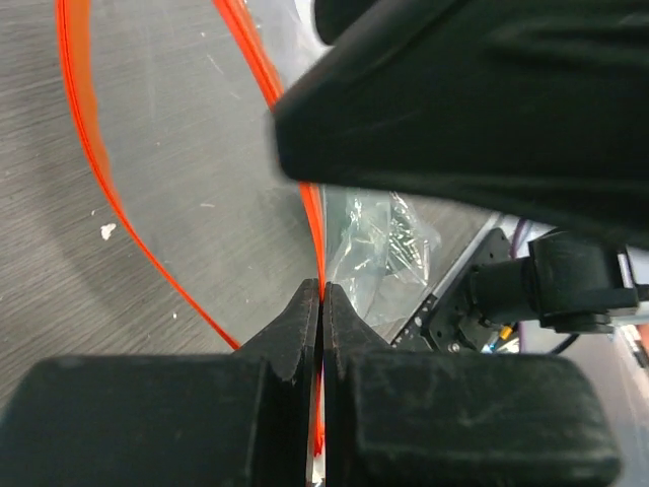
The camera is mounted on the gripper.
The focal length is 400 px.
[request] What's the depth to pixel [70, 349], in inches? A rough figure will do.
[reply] Looks like 8 in.
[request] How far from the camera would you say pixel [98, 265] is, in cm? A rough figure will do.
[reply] Its depth is about 22 cm.
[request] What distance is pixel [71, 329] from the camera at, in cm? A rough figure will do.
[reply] Around 21 cm.
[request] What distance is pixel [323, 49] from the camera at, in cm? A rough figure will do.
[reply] Somewhere near 37 cm.
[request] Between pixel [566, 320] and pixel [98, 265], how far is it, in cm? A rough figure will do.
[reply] ~35 cm
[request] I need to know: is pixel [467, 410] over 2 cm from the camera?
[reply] yes
